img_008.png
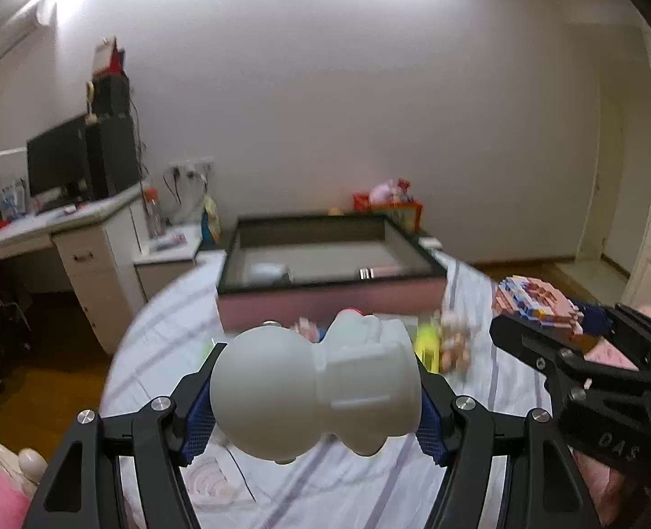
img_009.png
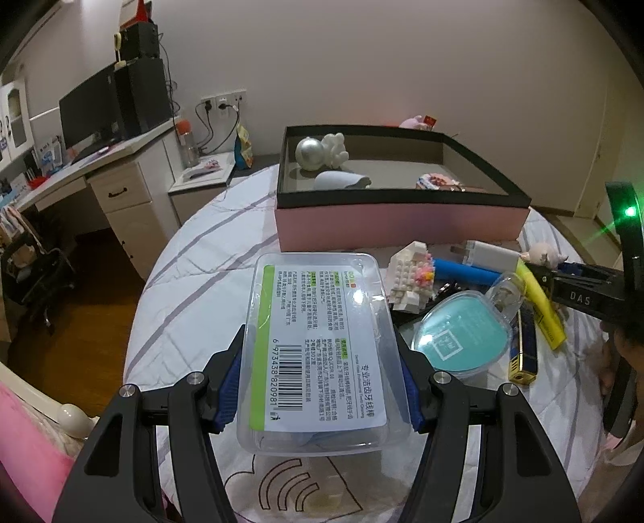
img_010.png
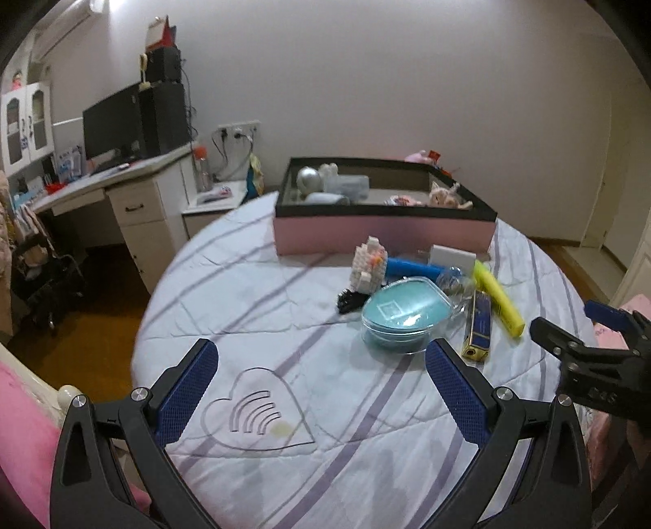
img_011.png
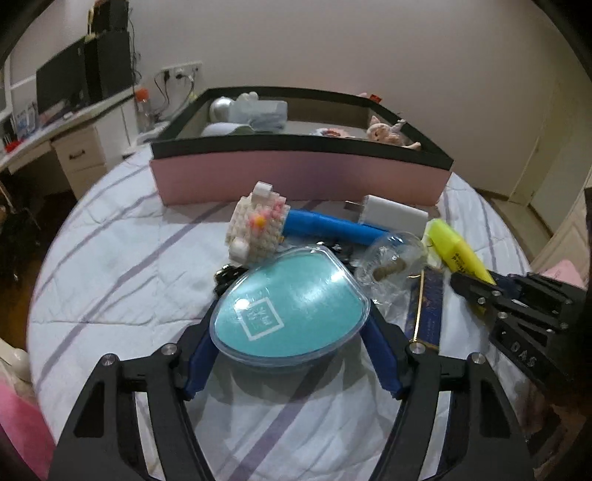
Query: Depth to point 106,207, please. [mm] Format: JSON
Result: {"estimate_mm": 164}
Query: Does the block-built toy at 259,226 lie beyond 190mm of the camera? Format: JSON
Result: {"estimate": false}
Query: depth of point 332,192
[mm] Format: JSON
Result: {"estimate_mm": 188}
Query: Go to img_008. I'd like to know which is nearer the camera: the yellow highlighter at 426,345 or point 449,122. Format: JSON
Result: {"estimate": "yellow highlighter at 426,345"}
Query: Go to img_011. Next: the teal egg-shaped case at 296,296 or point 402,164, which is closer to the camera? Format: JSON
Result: {"estimate": "teal egg-shaped case at 296,296"}
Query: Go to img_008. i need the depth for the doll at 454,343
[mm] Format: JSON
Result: {"estimate_mm": 250}
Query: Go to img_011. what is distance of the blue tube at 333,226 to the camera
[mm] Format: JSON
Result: {"estimate_mm": 150}
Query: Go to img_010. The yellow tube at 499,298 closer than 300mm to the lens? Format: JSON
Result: {"estimate": true}
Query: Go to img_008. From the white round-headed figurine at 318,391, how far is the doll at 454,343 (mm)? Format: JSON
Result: {"estimate_mm": 227}
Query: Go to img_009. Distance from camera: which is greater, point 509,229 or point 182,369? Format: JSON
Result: {"estimate": "point 509,229"}
